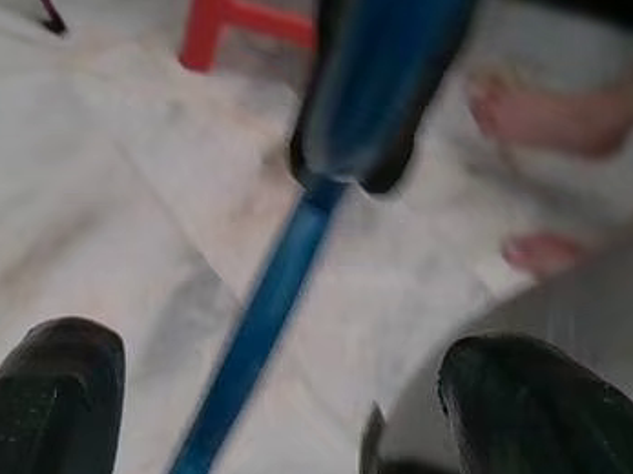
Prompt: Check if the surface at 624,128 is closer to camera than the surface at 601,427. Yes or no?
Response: No

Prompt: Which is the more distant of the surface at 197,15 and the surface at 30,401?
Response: The surface at 197,15

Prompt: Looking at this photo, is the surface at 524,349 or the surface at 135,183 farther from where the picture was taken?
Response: The surface at 135,183

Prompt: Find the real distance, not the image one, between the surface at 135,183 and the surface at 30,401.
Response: About 1.012 meters

